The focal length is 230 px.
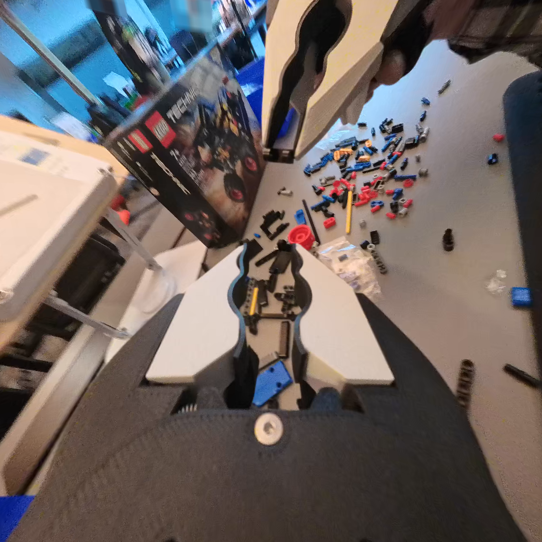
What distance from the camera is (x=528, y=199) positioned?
0.187m

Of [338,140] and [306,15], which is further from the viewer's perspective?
[338,140]

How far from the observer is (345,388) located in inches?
2.45

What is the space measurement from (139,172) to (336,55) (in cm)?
26.3

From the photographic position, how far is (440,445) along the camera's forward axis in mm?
50

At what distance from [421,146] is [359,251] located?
0.570ft

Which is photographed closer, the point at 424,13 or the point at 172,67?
the point at 424,13

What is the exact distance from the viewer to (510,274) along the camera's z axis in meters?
0.178

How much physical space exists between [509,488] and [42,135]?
1.967ft

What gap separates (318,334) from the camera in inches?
2.98

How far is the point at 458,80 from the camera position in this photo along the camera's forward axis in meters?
0.323

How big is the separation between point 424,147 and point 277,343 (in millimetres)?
304

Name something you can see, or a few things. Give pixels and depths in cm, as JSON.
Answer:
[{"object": "red wheel hub", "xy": [300, 236], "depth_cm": 29.4}, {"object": "grey table", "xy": [439, 308], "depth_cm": 18.9}, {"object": "plastic bag", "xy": [349, 266], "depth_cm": 24.9}, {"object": "blue panel", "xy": [271, 384], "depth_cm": 21.7}, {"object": "lego box", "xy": [199, 164], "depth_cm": 30.6}]

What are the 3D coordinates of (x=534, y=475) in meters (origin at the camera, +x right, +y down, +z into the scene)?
(0.145, 0.112, 0.125)

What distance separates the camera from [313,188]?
0.347 m

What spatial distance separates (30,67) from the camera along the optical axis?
4507mm

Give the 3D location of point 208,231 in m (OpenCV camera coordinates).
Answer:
(-0.099, -0.063, 0.361)
